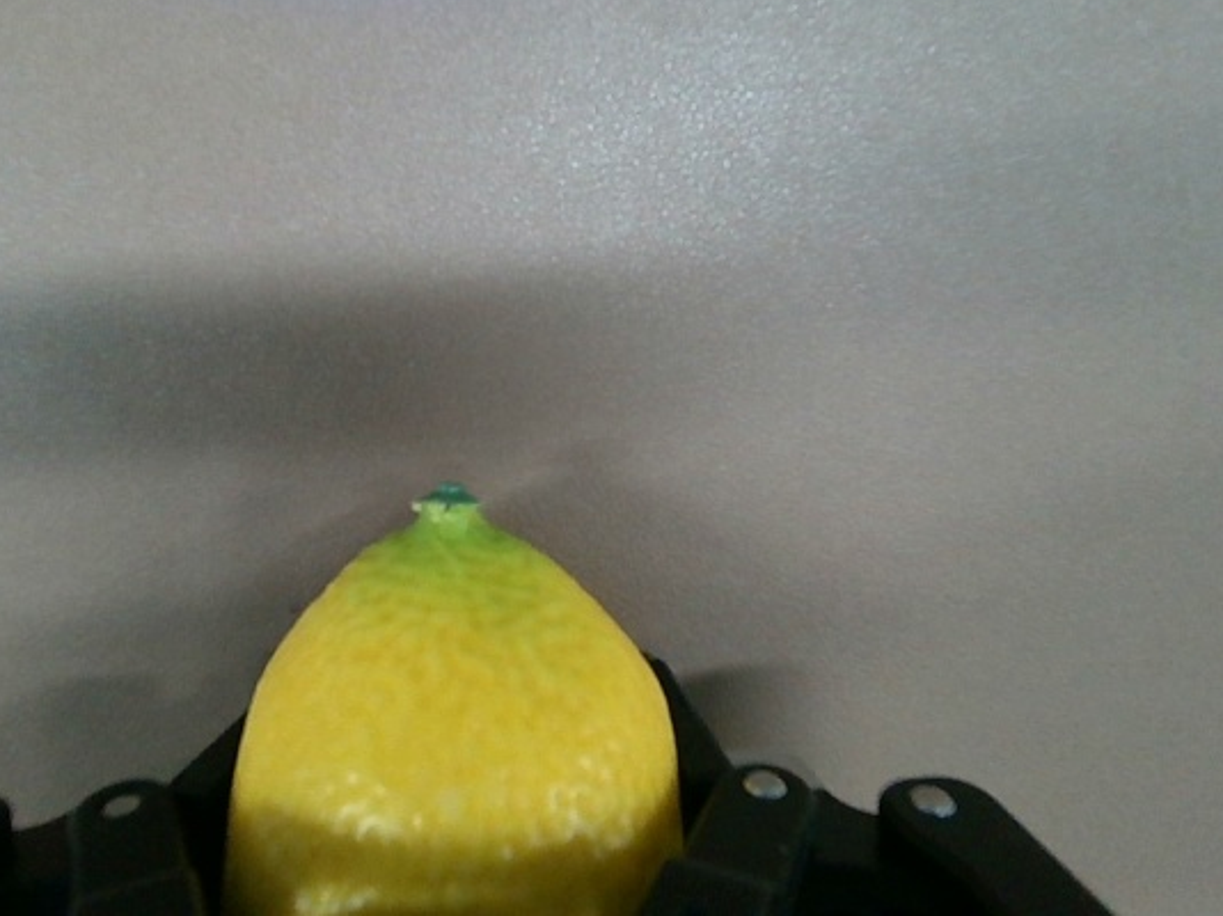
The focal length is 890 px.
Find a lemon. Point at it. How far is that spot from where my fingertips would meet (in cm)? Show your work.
Where the fingertips would meet: at (478, 692), depth ≈ 16.4 cm
Lemon: at (456, 738), depth ≈ 10.0 cm
Ahead = object depth − fingertip depth = 10.0 − 16.4 = -6.4 cm
Right of the fingertips ≈ 0.2 cm
Down from the fingertips ≈ -1.8 cm
Total distance = √(ahead² + right² + down²) = √((-6.4)² + 0.2² + (-1.8)²) = 6.7 cm
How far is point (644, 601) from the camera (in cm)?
15.0
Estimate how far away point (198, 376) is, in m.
0.14
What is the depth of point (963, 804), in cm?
10.4
